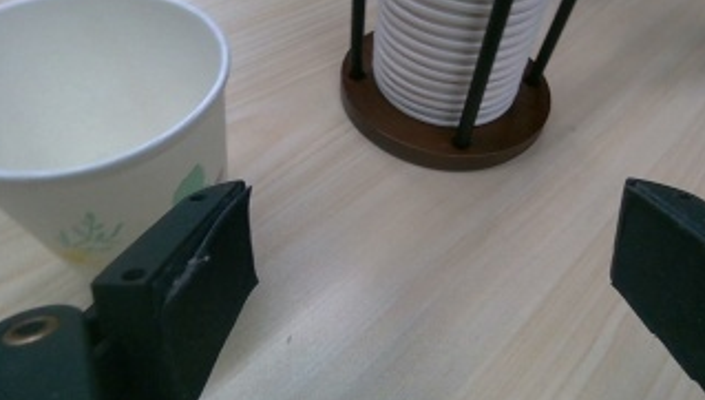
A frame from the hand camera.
front-most of the spot at pixel column 323, row 25, the spot at pixel column 34, row 91: spot at pixel column 34, row 91
nearer item, the spot at pixel column 345, row 5 vs the spot at pixel column 429, row 171: spot at pixel column 429, row 171
extra depth of the spot at pixel column 456, row 222 over the spot at pixel column 171, row 3 (mm): 58
the spot at pixel column 509, row 54 observed depth (mm): 190
3D distance between the spot at pixel column 345, row 5 and the spot at pixel column 34, row 91 (mm): 191
the spot at pixel column 456, row 222 → the spot at pixel column 323, row 25 length (mm): 150
